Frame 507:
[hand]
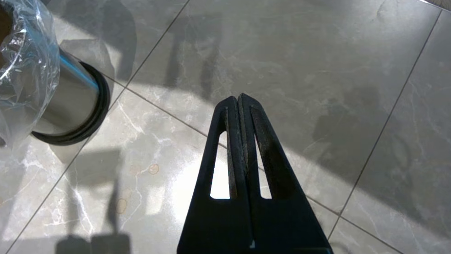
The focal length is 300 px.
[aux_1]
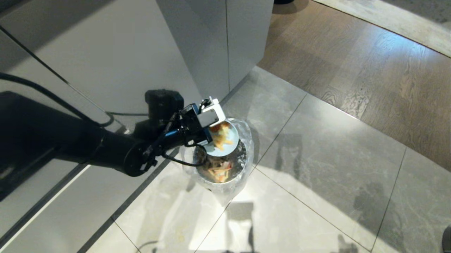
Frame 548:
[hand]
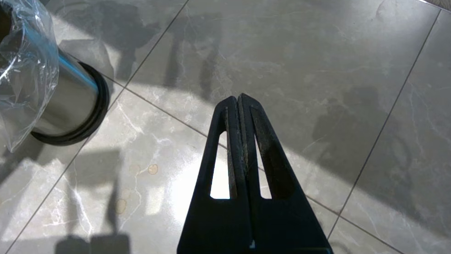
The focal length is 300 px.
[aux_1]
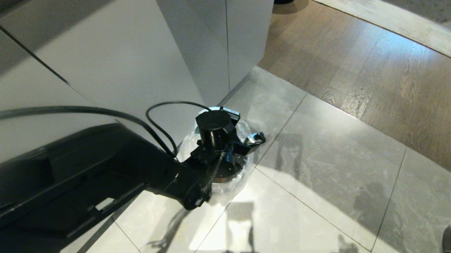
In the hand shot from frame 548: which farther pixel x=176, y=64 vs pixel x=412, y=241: pixel x=176, y=64
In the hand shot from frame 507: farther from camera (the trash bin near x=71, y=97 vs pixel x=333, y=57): pixel x=333, y=57
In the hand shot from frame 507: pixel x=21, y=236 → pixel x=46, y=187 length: 12 centimetres
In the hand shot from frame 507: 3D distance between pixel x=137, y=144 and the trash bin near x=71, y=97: 18 centimetres
